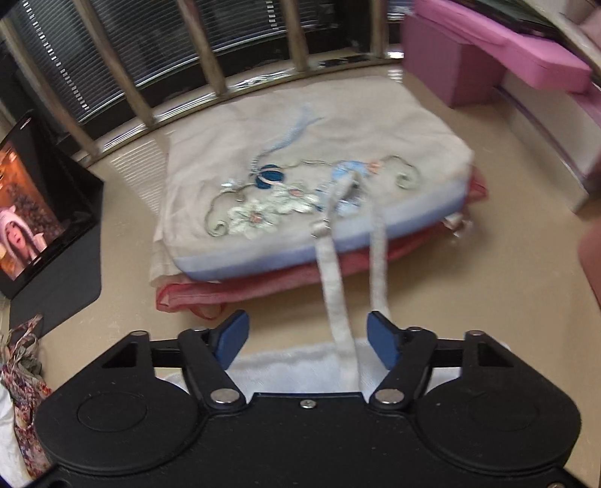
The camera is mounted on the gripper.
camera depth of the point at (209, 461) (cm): 3.9
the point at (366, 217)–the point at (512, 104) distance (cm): 29.6
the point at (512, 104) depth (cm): 25.9
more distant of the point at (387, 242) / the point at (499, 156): point at (499, 156)
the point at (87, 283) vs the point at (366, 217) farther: point at (87, 283)
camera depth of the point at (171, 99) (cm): 42.1
